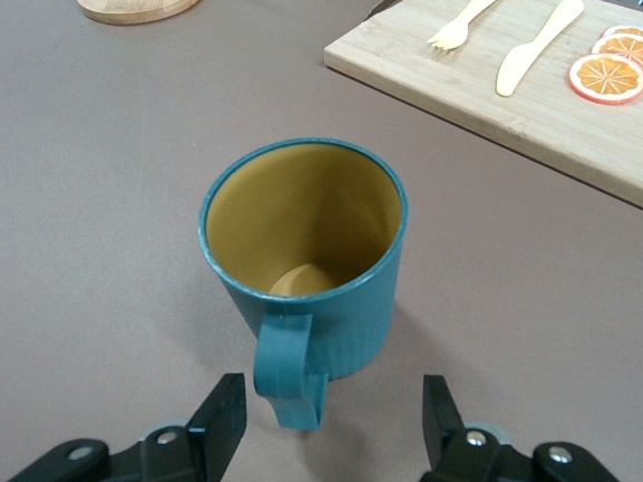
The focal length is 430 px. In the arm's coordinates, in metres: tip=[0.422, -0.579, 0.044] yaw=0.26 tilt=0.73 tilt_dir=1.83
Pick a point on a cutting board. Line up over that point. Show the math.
Cutting board: pixel (535, 96)
Going straight down, the gripper lands at: (340, 443)
Error right in the image ≈ 0.153 m
Error up in the image ≈ 0.248 m
Image right, in the arm's axes = (cos(yaw), sin(yaw)) = (cos(0.26), sin(0.26)) = (0.966, 0.257)
Image up, in the arm's axes = (-sin(yaw), cos(yaw)) = (-0.257, 0.966)
Move = error right × image right + error up × image up = 0.153 × (0.966, 0.257) + 0.248 × (-0.257, 0.966) = (0.084, 0.279) m
Target = tip + move = (0.422, -0.579) + (0.084, 0.279) = (0.506, -0.300) m
Length of the move = √(0.084² + 0.279²) = 0.291 m
Lined up before the move (within 0.02 m)? 0.291 ≥ 0.02, so no
